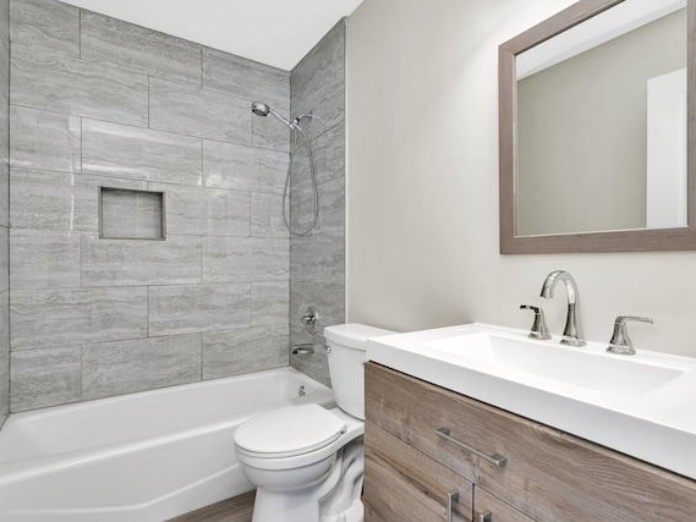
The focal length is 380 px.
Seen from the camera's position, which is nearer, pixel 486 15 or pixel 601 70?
pixel 601 70

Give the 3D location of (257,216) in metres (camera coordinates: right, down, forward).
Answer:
(-0.61, -0.30, 2.65)

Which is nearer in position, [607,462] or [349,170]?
[607,462]

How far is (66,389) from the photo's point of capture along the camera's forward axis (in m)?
2.11

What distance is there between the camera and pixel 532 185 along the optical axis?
48.2 inches

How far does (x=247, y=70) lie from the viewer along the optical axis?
262 centimetres

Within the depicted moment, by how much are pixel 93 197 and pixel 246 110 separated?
41.9 inches

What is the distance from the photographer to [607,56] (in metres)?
1.05

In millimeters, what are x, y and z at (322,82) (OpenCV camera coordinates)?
(-156, -1105, 2390)

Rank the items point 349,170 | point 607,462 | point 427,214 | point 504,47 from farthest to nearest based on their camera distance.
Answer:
point 349,170
point 427,214
point 504,47
point 607,462

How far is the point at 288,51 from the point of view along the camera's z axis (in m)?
2.52

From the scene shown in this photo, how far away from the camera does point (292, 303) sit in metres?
2.73

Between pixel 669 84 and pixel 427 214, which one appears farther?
pixel 427 214

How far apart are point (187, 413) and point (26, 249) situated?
48.1 inches

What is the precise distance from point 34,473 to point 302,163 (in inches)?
79.9

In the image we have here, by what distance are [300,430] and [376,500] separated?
52 cm

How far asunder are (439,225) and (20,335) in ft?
6.99

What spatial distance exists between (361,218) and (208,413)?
1.53 m

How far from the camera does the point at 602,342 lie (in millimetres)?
1032

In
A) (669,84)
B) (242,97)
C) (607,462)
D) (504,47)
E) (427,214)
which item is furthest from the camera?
(242,97)

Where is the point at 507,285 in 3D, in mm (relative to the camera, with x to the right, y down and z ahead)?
(539, 83, 1280)

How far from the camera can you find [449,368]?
85 centimetres

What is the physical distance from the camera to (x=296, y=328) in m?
2.66
